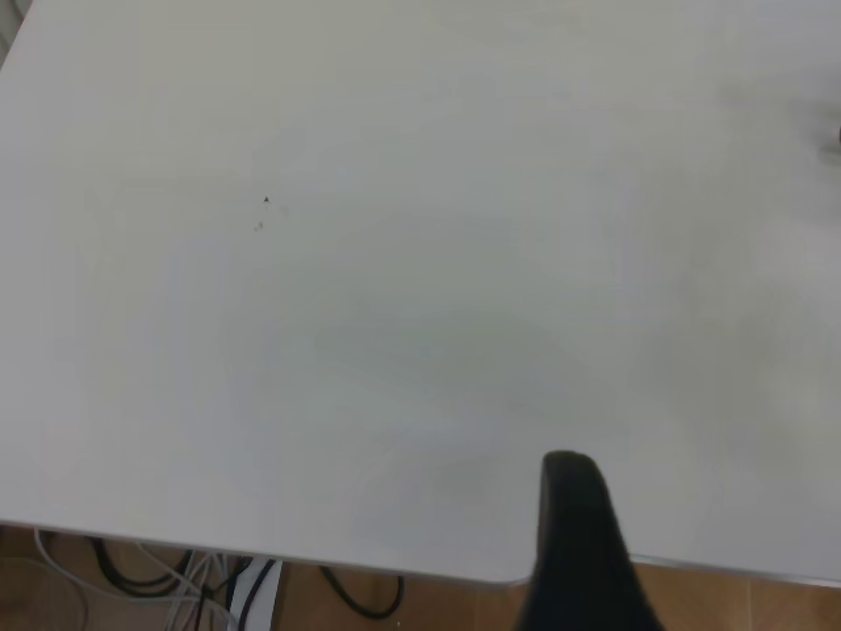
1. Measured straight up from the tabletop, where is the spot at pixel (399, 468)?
0.0 centimeters
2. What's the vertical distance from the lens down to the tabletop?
47.2 centimeters
